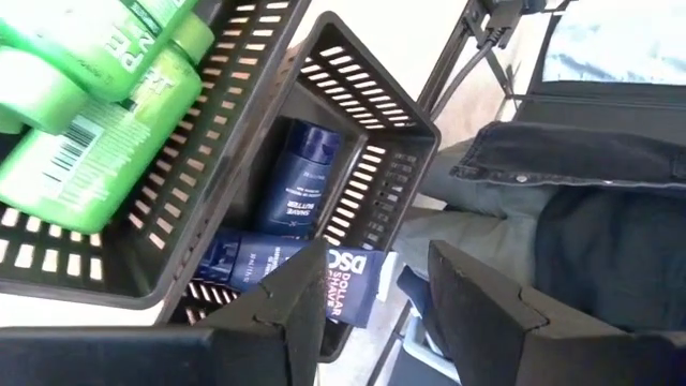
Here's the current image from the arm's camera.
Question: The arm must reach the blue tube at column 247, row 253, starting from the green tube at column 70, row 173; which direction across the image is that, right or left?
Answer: right

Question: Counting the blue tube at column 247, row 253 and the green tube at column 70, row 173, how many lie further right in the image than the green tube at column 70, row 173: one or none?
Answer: one

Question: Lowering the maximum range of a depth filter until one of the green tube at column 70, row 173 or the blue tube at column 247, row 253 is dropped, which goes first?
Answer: the blue tube

